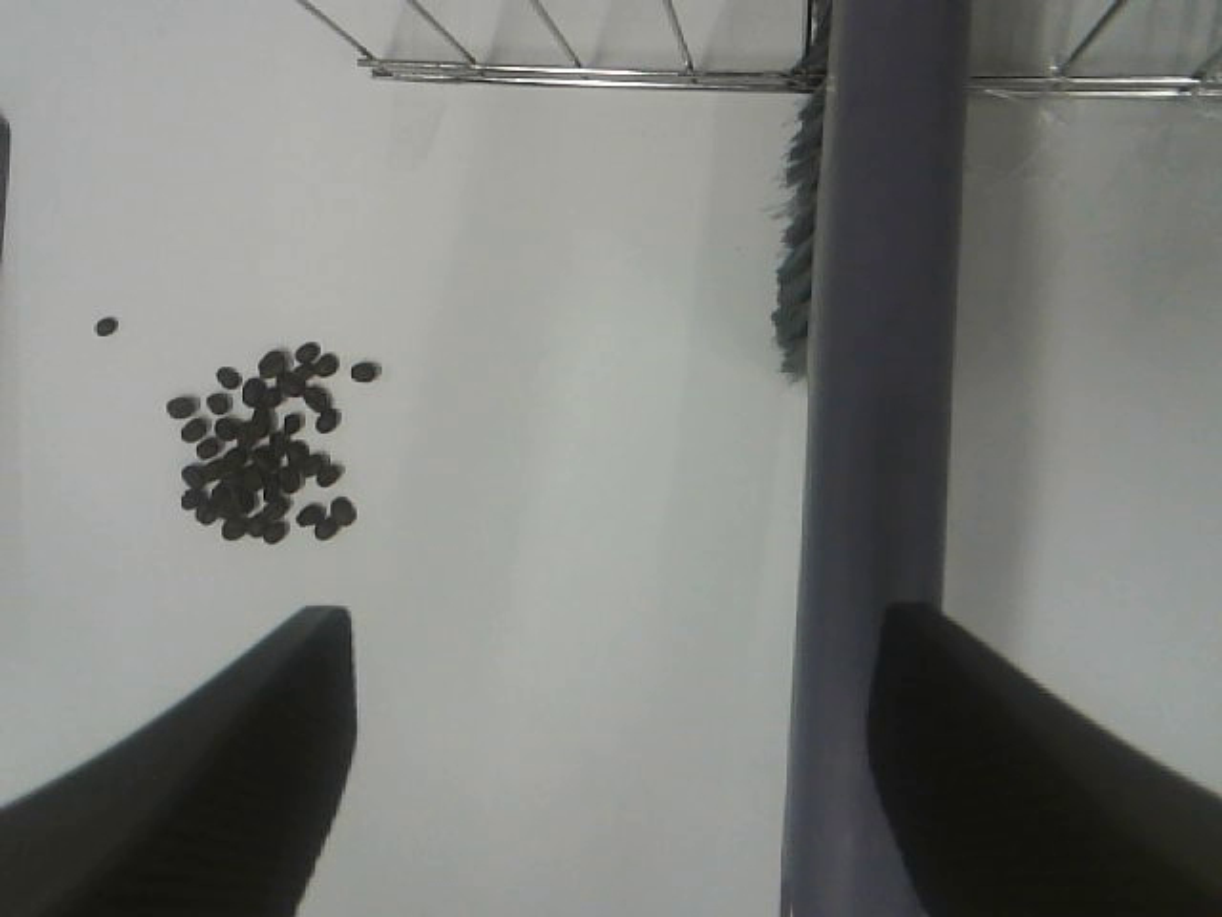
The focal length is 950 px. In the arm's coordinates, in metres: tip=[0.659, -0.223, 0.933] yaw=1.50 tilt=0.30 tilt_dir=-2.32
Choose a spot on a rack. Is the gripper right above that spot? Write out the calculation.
Rack: pixel (1062, 77)
Going straight down, the gripper lands at: (745, 413)
Gap right in the picture: about 0.091 m
Gap up in the picture: about 0.106 m
Picture right, in the arm's axes = (cos(yaw), sin(yaw)) = (cos(1.50), sin(1.50)) = (0.071, 0.997)
Picture up, in the arm's axes = (-sin(yaw), cos(yaw)) = (-0.997, 0.071)
Move = gap right * picture right + gap up * picture up = 0.091 * (0.071, 0.997) + 0.106 * (-0.997, 0.071) = (-0.099, 0.098) m
Goal = tip + move = (0.659, -0.223) + (-0.099, 0.098) = (0.560, -0.125) m
Distance to move = sqrt((-0.099)^2 + 0.098^2) = 0.139 m
Lined up (within 0.02 m)? 0.139 >= 0.02, so no
